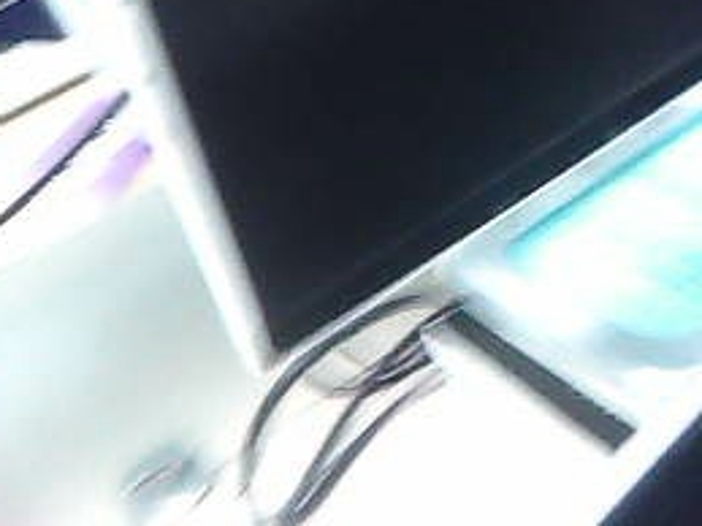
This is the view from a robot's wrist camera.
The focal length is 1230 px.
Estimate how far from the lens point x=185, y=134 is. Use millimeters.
346 mm
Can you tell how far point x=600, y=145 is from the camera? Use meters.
0.45 m
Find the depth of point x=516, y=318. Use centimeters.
52 cm
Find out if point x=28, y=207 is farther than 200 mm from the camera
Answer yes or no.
yes
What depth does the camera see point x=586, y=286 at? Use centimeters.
52 cm
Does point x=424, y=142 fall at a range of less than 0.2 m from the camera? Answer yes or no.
no
